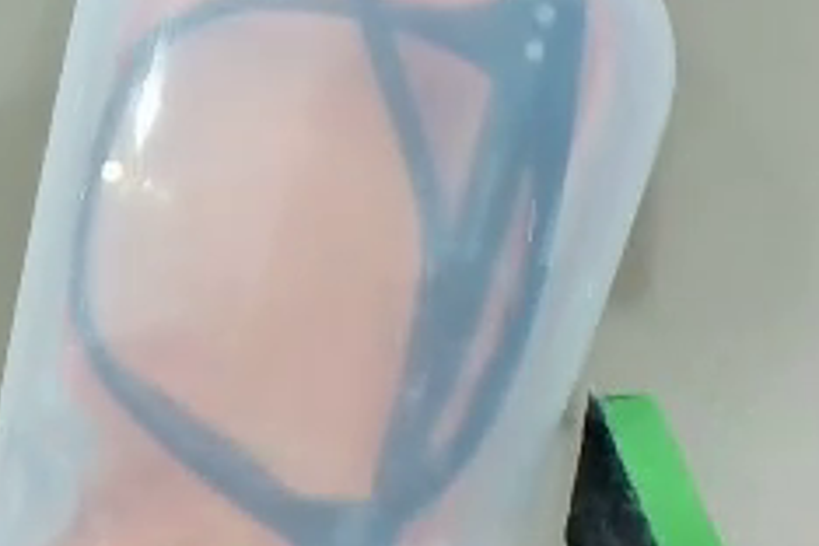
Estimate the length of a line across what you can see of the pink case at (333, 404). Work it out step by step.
True size ~ 6.9 cm
Edge pixels: (12, 338), (546, 449)
Apparent size = sqrt((546 - 12)**2 + (449 - 338)**2) = 545 px
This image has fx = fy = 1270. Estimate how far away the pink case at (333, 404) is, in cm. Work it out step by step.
Distance = focal length * true size / apparent size = 1270 * 6.9 / 545 = 16.1 cm
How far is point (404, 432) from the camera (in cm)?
15.3
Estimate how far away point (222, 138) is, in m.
0.14
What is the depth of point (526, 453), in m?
0.16
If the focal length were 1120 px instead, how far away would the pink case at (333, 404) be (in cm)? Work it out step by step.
Distance = focal length * true size / apparent size = 1120 * 6.9 / 545 = 14.2 cm
